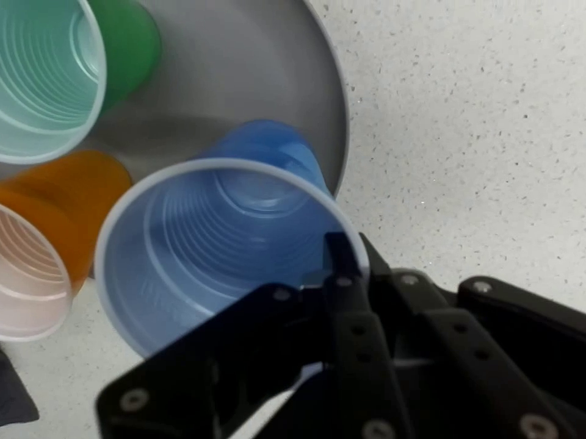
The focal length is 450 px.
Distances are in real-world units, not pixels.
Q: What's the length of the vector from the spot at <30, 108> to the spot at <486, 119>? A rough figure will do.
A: 11 inches
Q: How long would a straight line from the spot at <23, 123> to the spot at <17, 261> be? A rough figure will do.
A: 4 inches
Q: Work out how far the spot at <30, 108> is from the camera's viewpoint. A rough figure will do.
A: 9 inches
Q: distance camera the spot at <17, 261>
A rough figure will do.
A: 11 inches
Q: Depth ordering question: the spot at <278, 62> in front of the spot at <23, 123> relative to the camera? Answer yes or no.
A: no
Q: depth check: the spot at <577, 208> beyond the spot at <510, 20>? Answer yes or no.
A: yes
